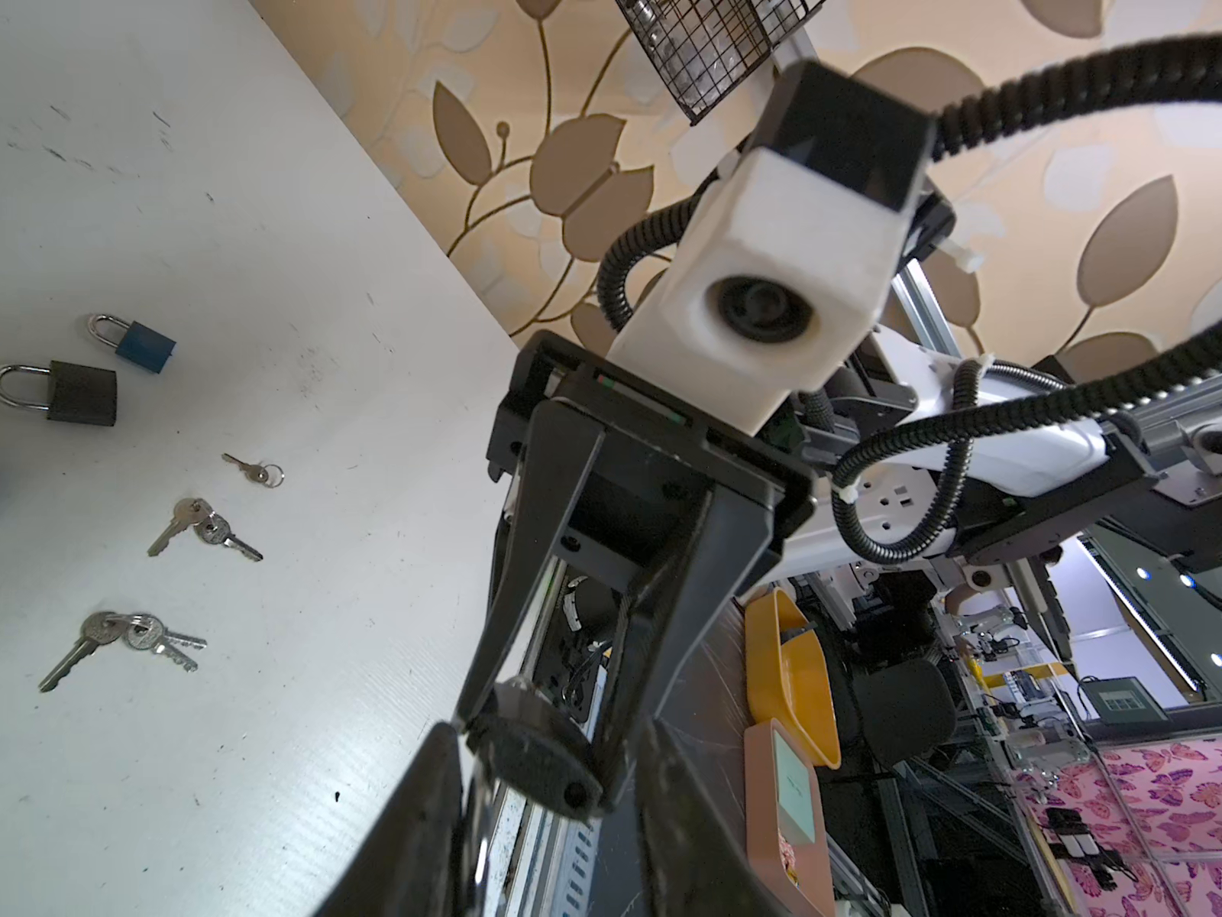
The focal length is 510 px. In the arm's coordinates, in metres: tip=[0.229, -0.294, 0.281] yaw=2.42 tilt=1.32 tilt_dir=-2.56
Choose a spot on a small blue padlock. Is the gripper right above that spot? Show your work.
Small blue padlock: pixel (144, 345)
Spot straight below the gripper: (126, 878)
Gap right in the picture: about -0.114 m, after correcting for the viewing angle (in raw pixels, the point is right of the landing spot)
Gap up in the picture: about 0.242 m
Picture right, in the arm's axes = (cos(yaw), sin(yaw)) = (cos(2.42), sin(2.42)) = (-0.751, 0.661)
Picture up, in the arm's axes = (-sin(yaw), cos(yaw)) = (-0.661, -0.751)
Move = gap right * picture right + gap up * picture up = -0.114 * (-0.751, 0.661) + 0.242 * (-0.661, -0.751) = (-0.074, -0.257) m
Goal = tip + move = (0.229, -0.294) + (-0.074, -0.257) = (0.155, -0.551) m
Length of the move = sqrt((-0.074)^2 + (-0.257)^2) = 0.267 m
Lined up (within 0.02 m)? 0.267 >= 0.02, so no
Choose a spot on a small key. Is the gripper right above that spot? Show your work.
Small key: pixel (215, 533)
Spot straight below the gripper: (126, 878)
Gap right in the picture: about -0.030 m, after correcting for the viewing angle (in raw pixels, the point is right of the landing spot)
Gap up in the picture: about 0.157 m
Picture right, in the arm's axes = (cos(yaw), sin(yaw)) = (cos(2.42), sin(2.42)) = (-0.751, 0.661)
Picture up, in the arm's axes = (-sin(yaw), cos(yaw)) = (-0.661, -0.751)
Move = gap right * picture right + gap up * picture up = -0.030 * (-0.751, 0.661) + 0.157 * (-0.661, -0.751) = (-0.081, -0.138) m
Goal = tip + move = (0.229, -0.294) + (-0.081, -0.138) = (0.148, -0.432) m
Length of the move = sqrt((-0.081)^2 + (-0.138)^2) = 0.160 m
Lined up (within 0.02 m)? 0.160 >= 0.02, so no
